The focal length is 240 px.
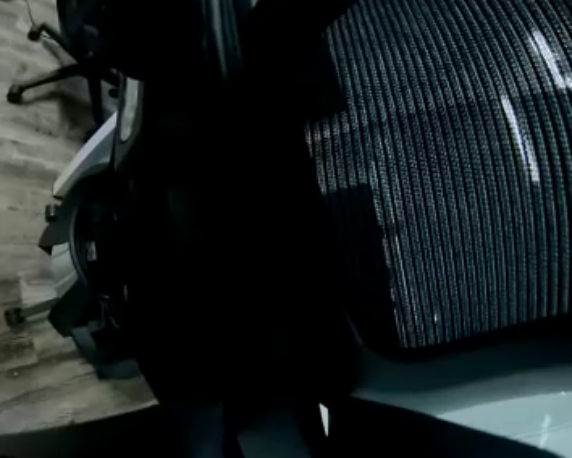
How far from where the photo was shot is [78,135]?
0.882m

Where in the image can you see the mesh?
[529,141]

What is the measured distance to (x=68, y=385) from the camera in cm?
56.1

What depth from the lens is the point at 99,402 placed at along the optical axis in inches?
24.85

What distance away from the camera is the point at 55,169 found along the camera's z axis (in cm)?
75.4

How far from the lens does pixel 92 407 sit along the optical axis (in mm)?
599
